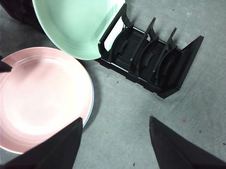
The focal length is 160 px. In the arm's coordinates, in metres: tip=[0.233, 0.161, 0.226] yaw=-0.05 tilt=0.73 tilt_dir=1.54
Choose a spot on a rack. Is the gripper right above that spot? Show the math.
Rack: at (151, 63)
Where the gripper would land: (116, 135)
Error right in the picture ≈ 0.076 m
Error up in the picture ≈ 0.149 m
Picture right, in the arm's axes = (cos(yaw), sin(yaw)) = (cos(-0.05), sin(-0.05)) = (0.999, -0.050)
Picture up, in the arm's axes = (-sin(yaw), cos(yaw)) = (0.050, 0.999)
Move = error right × picture right + error up × picture up = 0.076 × (0.999, -0.050) + 0.149 × (0.050, 0.999) = (0.083, 0.145) m
Target = tip + move = (0.233, 0.161) + (0.083, 0.145) = (0.316, 0.306) m
Length of the move = √(0.083² + 0.145²) = 0.167 m
Lined up (within 0.02 m)? 0.167 ≥ 0.02, so no
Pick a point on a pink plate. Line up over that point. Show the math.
Pink plate: at (42, 102)
Where the gripper would land: (116, 135)
Error right in the picture ≈ -0.149 m
Error up in the picture ≈ 0.062 m
Picture right, in the arm's axes = (cos(yaw), sin(yaw)) = (cos(-0.05), sin(-0.05)) = (0.999, -0.050)
Picture up, in the arm's axes = (-sin(yaw), cos(yaw)) = (0.050, 0.999)
Move = error right × picture right + error up × picture up = -0.149 × (0.999, -0.050) + 0.062 × (0.050, 0.999) = (-0.146, 0.069) m
Target = tip + move = (0.233, 0.161) + (-0.146, 0.069) = (0.087, 0.230) m
Length of the move = √((-0.146)² + 0.069²) = 0.161 m
Already lined up (within 0.02 m)? 0.161 ≥ 0.02, so no
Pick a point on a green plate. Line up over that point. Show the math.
Green plate: at (76, 26)
Where the gripper would land: (116, 135)
Error right in the picture ≈ -0.079 m
Error up in the picture ≈ 0.194 m
Picture right, in the arm's axes = (cos(yaw), sin(yaw)) = (cos(-0.05), sin(-0.05)) = (0.999, -0.050)
Picture up, in the arm's axes = (-sin(yaw), cos(yaw)) = (0.050, 0.999)
Move = error right × picture right + error up × picture up = -0.079 × (0.999, -0.050) + 0.194 × (0.050, 0.999) = (-0.069, 0.198) m
Target = tip + move = (0.233, 0.161) + (-0.069, 0.198) = (0.164, 0.359) m
Length of the move = √((-0.069)² + 0.198²) = 0.210 m
Already lined up (within 0.02 m)? 0.210 ≥ 0.02, so no
